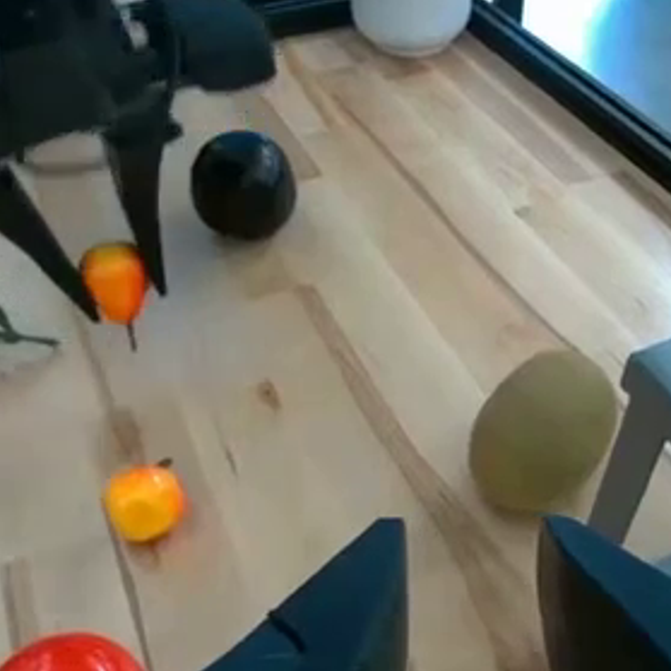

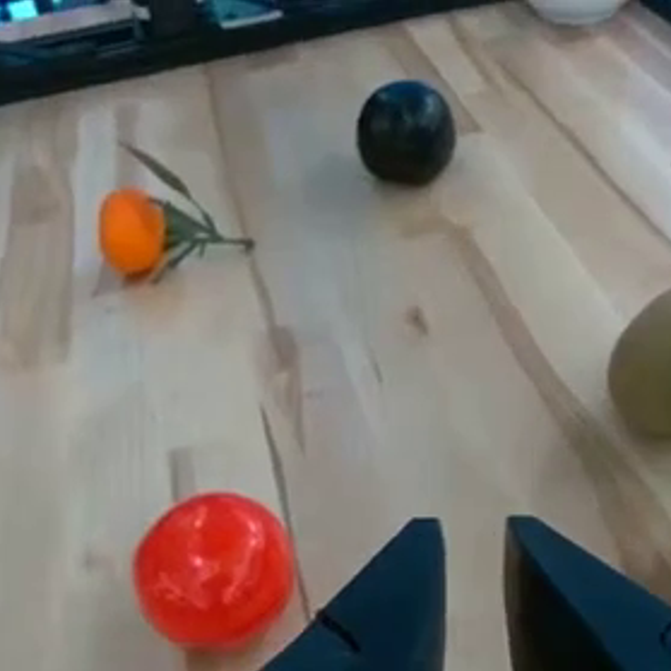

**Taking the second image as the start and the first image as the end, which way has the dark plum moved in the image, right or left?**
left

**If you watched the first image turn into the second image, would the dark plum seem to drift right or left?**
right

